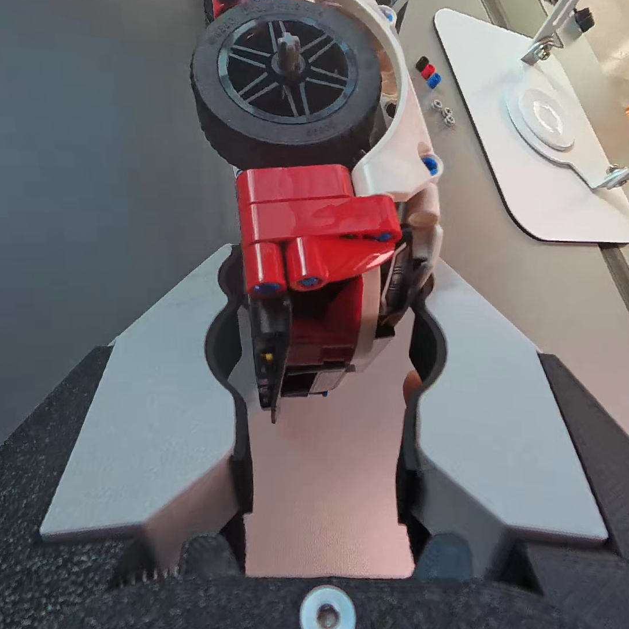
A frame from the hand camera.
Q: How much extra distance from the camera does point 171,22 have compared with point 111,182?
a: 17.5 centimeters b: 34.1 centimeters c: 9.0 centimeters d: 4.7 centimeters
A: d: 4.7 centimeters
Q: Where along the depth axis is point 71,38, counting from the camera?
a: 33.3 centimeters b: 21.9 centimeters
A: b: 21.9 centimeters
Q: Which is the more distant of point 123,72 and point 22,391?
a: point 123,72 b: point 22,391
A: a: point 123,72
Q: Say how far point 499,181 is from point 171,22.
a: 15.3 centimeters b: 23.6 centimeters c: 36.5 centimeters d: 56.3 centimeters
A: b: 23.6 centimeters
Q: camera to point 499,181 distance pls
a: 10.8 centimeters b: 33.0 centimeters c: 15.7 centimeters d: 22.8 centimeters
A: b: 33.0 centimeters
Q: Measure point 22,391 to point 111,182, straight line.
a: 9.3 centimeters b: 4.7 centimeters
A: a: 9.3 centimeters
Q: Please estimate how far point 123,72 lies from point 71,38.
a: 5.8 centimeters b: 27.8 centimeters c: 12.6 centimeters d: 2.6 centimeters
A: d: 2.6 centimeters
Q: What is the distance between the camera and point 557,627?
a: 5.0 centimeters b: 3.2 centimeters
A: a: 5.0 centimeters
